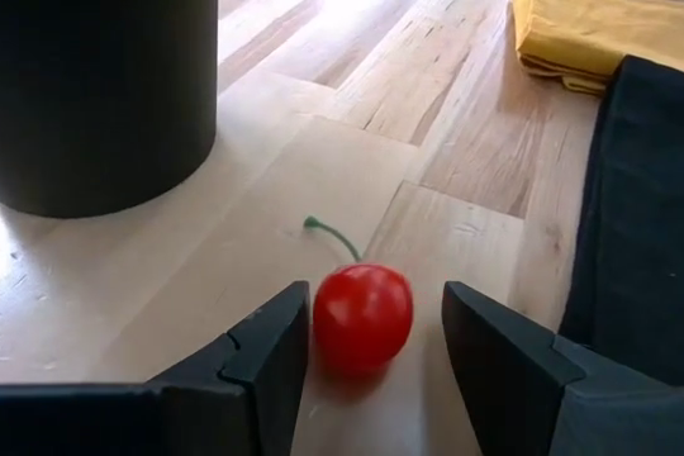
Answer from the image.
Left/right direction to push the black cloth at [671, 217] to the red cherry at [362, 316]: left.
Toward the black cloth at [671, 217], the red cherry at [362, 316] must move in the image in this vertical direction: up.
